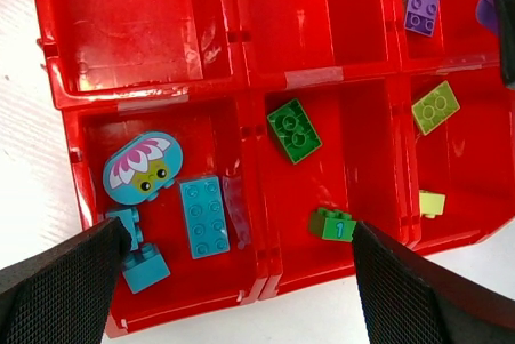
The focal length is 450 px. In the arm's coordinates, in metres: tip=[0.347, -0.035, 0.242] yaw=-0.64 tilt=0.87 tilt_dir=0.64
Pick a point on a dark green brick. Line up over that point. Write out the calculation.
Dark green brick: at (296, 130)
Where the gripper would land: (164, 181)
Error right in the picture: about 0.115 m
Error up in the picture: about 0.040 m
Picture right, in the arm's axes = (cos(yaw), sin(yaw)) = (cos(-0.64), sin(-0.64)) = (0.802, -0.597)
Picture up, in the arm's axes = (-sin(yaw), cos(yaw)) = (0.597, 0.802)
Move = error right * picture right + error up * picture up = 0.115 * (0.802, -0.597) + 0.040 * (0.597, 0.802) = (0.116, -0.037) m
New position = tip + move = (0.347, -0.035) + (0.116, -0.037) = (0.463, -0.072) m
Length of the move = sqrt(0.116^2 + (-0.037)^2) = 0.122 m
Lined up before moving (within 0.02 m)? 0.122 >= 0.02, so no
